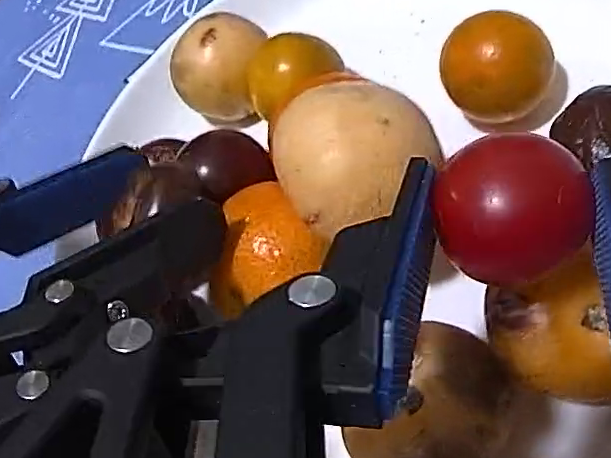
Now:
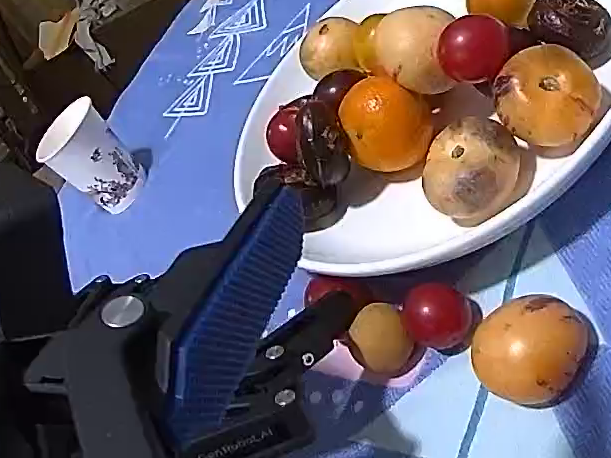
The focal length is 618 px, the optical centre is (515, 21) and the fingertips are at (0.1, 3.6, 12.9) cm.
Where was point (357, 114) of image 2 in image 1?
[240, 261]
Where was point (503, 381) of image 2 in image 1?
out of view
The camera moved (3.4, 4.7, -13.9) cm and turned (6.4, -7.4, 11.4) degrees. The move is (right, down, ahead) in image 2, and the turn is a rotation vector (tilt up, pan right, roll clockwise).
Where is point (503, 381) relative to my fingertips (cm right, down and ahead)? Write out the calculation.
Same point in image 1: out of view, so can't triangulate
Depth by eye ≈ 17.6 cm
Right of the camera ≈ -0.4 cm
Down from the camera ≈ 11.7 cm
Offset = (right, down, depth) - fingertips = (-0.4, 11.7, 17.6) - (0.1, 3.6, 12.9) = (-0.5, 8.1, 4.7) cm
Between the fingers? no
